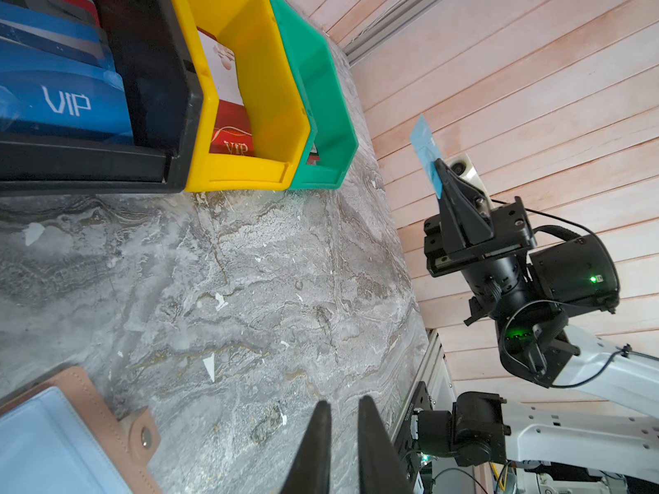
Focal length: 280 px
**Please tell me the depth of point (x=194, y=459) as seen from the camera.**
7.7 inches

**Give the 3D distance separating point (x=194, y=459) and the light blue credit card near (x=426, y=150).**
11.4 inches

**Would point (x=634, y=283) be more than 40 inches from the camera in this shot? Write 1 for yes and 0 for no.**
0

